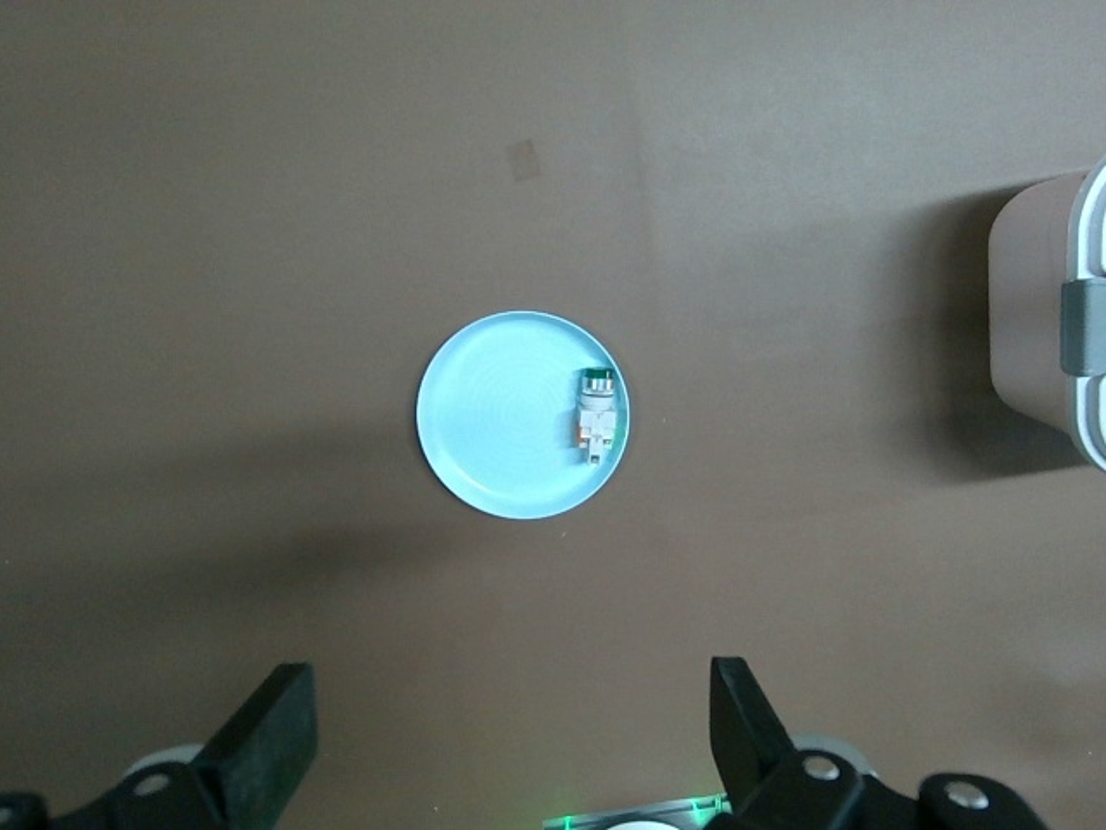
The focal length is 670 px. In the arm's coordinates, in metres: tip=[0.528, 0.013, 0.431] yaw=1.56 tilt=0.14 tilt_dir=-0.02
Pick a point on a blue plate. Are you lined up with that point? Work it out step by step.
Blue plate: pixel (502, 384)
Spot straight below the gripper: (547, 381)
Gap right in the picture ≈ -0.040 m
Gap up in the picture ≈ -0.002 m
Picture right, in the arm's axes = (cos(yaw), sin(yaw)) = (cos(1.56), sin(1.56)) = (0.011, 1.000)
Picture up, in the arm's axes = (-sin(yaw), cos(yaw)) = (-1.000, 0.011)
Move = gap right * picture right + gap up * picture up = -0.040 * (0.011, 1.000) + (-0.002) * (-1.000, 0.011) = (0.002, -0.040) m
Goal = tip + move = (0.528, 0.013) + (0.002, -0.040) = (0.530, -0.027) m
Length of the move = sqrt(0.002^2 + (-0.040)^2) = 0.040 m
Lined up (within 0.02 m)? 0.040 >= 0.02, so no
